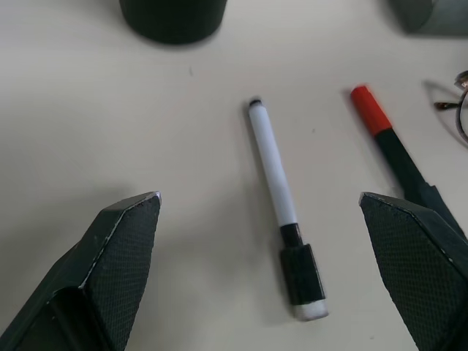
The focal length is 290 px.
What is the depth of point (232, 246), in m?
0.13
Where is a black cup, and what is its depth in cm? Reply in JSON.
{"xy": [164, 21], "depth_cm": 15.4}
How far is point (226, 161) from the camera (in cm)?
14.5
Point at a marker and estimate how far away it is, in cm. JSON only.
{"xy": [297, 262], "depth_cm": 12.7}
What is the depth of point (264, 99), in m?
0.17
